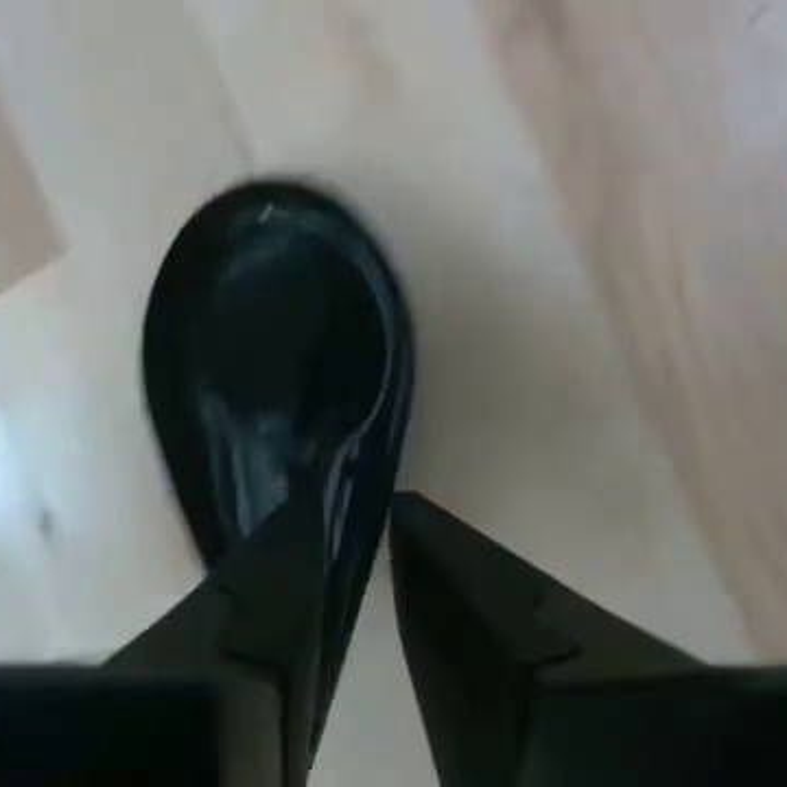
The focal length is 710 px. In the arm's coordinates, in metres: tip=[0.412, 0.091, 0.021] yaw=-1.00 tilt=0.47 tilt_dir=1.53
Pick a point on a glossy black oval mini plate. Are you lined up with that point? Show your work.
Glossy black oval mini plate: at (278, 361)
Spot straight below the gripper: (371, 515)
Gap right in the image ~ -0.017 m
Gap up in the image ~ 0.024 m
Image right, in the arm's axes = (cos(yaw), sin(yaw)) = (cos(-1.00), sin(-1.00)) = (0.540, -0.841)
Image up, in the arm's axes = (-sin(yaw), cos(yaw)) = (0.841, 0.540)
Move = gap right * image right + gap up * image up = -0.017 * (0.540, -0.841) + 0.024 * (0.841, 0.540) = (0.011, 0.027) m
New position = tip + move = (0.412, 0.091) + (0.011, 0.027) = (0.423, 0.118) m
Distance to move = sqrt(0.011**2 + 0.027**2) = 0.029 m
Lined up (within 0.02 m)? 0.029 >= 0.02, so no
